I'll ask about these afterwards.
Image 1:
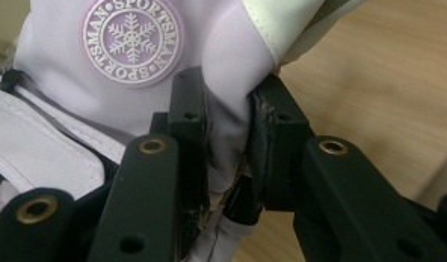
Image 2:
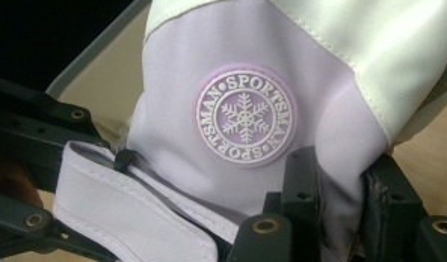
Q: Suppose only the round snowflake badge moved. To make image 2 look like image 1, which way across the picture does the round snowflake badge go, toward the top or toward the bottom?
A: Toward the top
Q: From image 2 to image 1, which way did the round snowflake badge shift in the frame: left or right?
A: Left
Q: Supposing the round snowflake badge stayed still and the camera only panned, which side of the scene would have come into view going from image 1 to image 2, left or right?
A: Left
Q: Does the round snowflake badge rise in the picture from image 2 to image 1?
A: Yes
